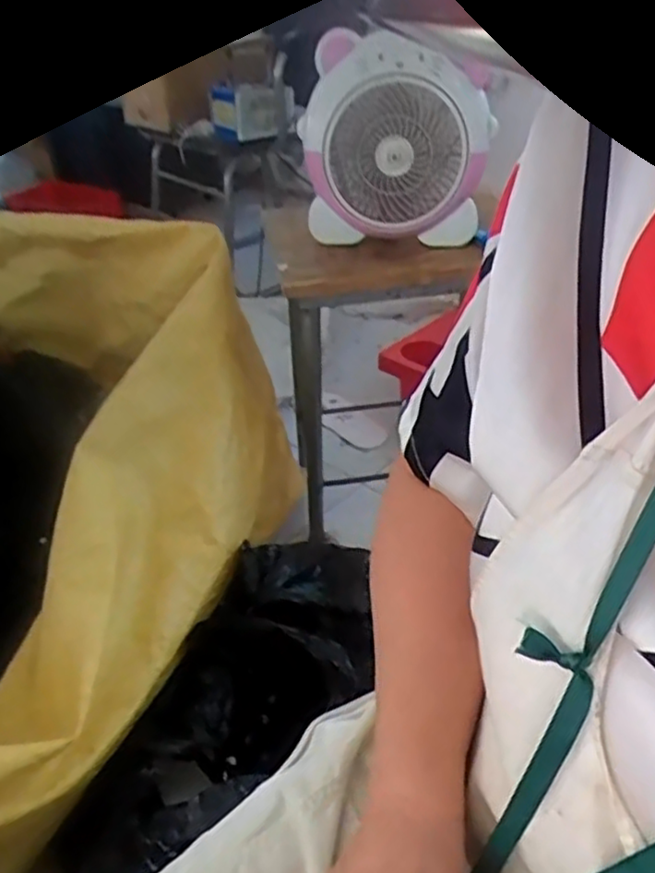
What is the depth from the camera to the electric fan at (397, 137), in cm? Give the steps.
Edge pixels: (389, 30), (389, 239)
True size across the view ≈ 28.6 cm
Size in the image = 239 - 30 = 209 px
Focal length ≈ 690 px
Distance from the camera = focal length × true size / size in the image = 690 × 28.6 / 209 = 94.4 cm
